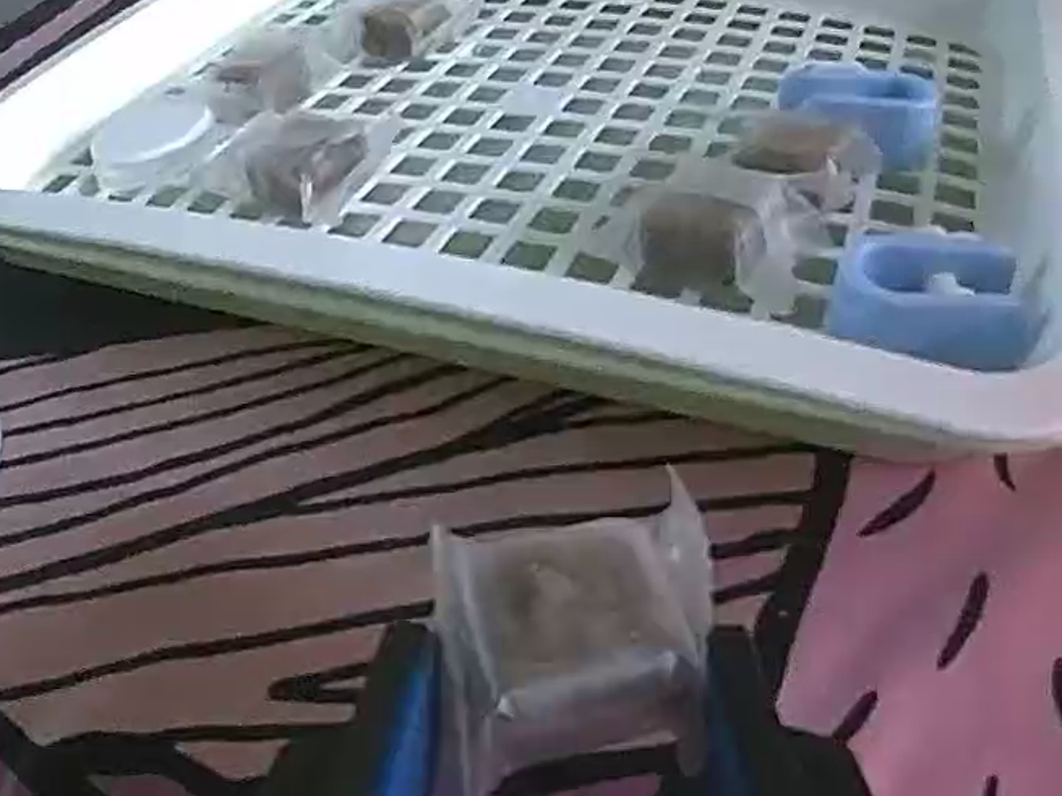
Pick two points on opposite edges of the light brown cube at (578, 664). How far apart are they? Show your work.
True size ≈ 2.9 cm
Opposite edges: (547, 527), (598, 751)
Size in the image = sqrt((598 - 547)^2 + (751 - 527)^2) = 230 px
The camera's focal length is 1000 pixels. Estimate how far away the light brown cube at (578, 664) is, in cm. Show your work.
Distance from the camera = focal length * true size / size in the image = 1000 * 2.9 / 230 = 12.6 cm
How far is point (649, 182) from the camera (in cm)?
24.9
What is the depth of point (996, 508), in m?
0.179
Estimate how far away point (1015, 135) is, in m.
0.252
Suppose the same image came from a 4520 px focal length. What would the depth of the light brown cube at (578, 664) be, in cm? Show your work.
Distance from the camera = focal length * true size / size in the image = 4520 * 2.9 / 230 = 57.0 cm
